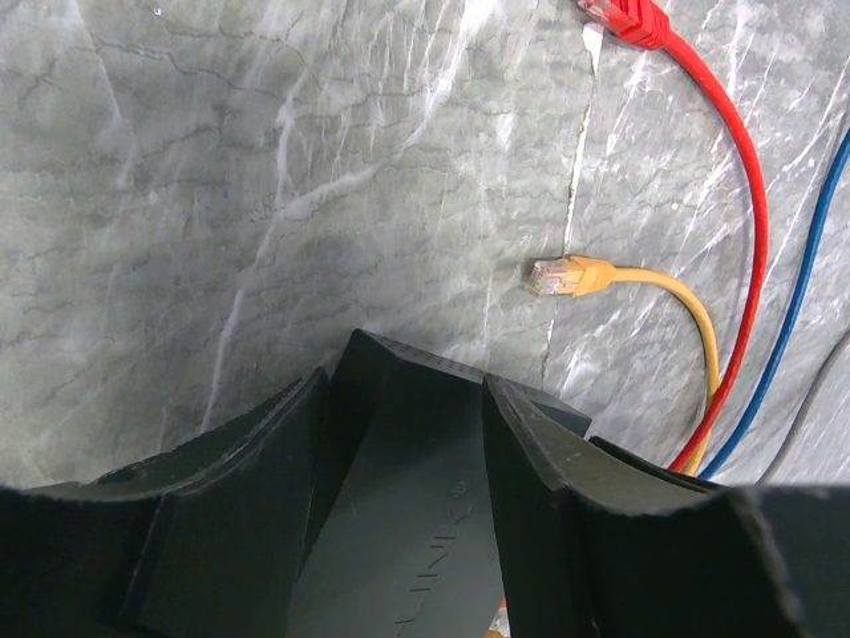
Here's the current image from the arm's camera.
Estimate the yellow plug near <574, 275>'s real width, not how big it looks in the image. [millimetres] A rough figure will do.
about 15 mm
